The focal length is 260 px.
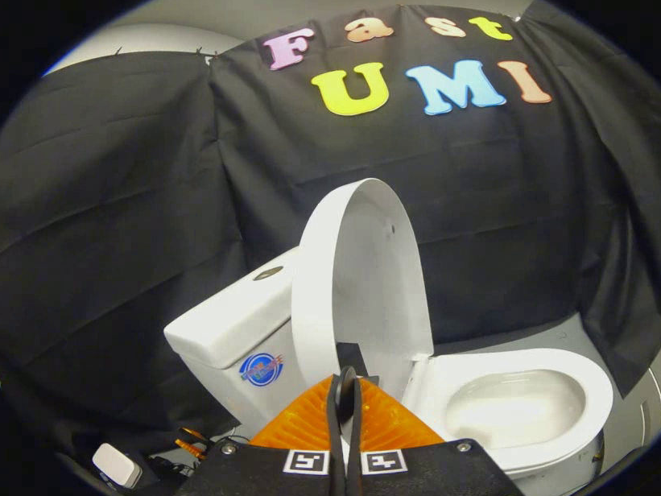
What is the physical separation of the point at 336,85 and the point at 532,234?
3.678 ft

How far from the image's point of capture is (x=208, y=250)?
3.205ft

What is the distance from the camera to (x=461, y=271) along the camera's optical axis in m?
0.954

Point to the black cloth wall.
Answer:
(110, 237)

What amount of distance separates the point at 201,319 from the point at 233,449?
224 mm

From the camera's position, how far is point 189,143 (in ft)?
3.039

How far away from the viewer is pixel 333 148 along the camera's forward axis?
1003 millimetres

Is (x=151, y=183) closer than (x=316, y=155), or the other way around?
(x=151, y=183)

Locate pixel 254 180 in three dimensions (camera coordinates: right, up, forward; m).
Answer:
(-0.317, 0.325, 1.043)

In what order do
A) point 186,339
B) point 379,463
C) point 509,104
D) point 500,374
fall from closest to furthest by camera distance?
1. point 379,463
2. point 186,339
3. point 500,374
4. point 509,104

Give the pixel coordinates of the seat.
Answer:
(593, 394)

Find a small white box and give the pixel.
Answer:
(115, 465)

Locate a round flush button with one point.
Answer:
[268,274]

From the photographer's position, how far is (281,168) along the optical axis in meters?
1.019

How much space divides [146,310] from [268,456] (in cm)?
99.7

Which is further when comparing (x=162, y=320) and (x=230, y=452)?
(x=162, y=320)

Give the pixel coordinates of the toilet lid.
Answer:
(364,282)

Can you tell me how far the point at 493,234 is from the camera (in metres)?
0.899

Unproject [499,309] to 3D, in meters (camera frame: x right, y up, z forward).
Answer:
(0.716, -0.287, 0.928)

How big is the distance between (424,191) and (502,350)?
79.3 cm

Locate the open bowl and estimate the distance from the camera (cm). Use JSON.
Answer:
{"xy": [512, 411], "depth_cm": 34.8}

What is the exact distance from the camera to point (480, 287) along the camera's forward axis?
0.941 m

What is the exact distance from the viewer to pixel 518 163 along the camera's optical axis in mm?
822
